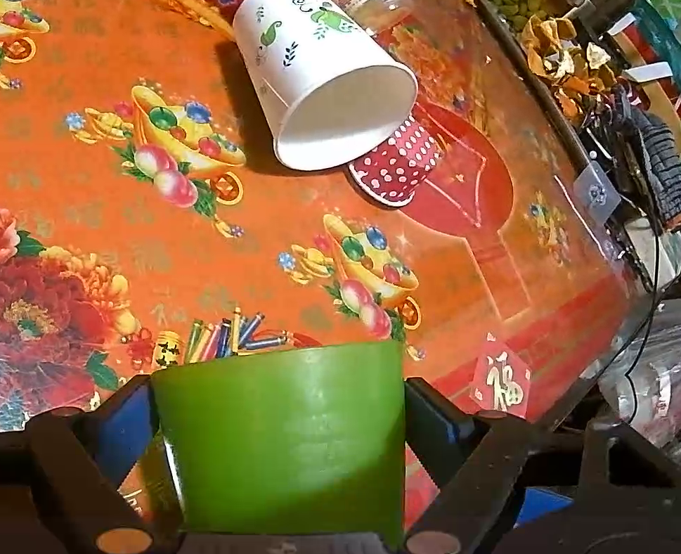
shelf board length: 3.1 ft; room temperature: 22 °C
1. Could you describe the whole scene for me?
A gripper holds a green container above a table with a bright orange, festive covering printed with flowers, fruit and gold ingots. A white paper cup with a green leafy pattern and a smaller red one with white dots lie near the top. Various cluttered items, including a black cable and clear plastic, can be seen off the right side of the table.
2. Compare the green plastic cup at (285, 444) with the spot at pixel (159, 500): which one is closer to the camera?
green plastic cup at (285, 444)
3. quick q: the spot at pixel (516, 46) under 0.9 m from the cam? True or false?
True.
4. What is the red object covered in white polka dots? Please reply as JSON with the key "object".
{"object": "paper cup"}
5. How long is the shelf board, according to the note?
3.1 ft
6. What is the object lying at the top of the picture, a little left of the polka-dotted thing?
A white paper cup
